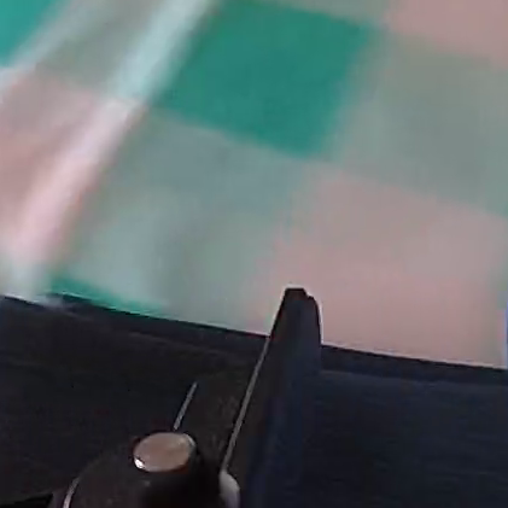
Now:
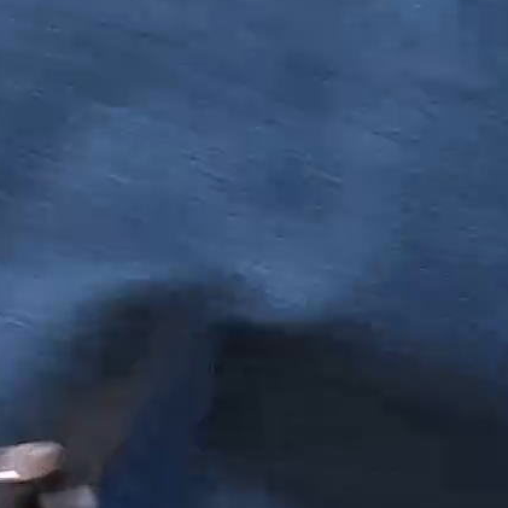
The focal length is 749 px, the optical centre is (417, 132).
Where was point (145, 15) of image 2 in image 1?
out of view
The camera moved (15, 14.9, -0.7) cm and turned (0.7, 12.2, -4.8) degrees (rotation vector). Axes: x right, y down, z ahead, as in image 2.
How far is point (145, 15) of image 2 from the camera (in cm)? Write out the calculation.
Match in image 1: out of view, so can't triangulate
Depth: about 16.2 cm
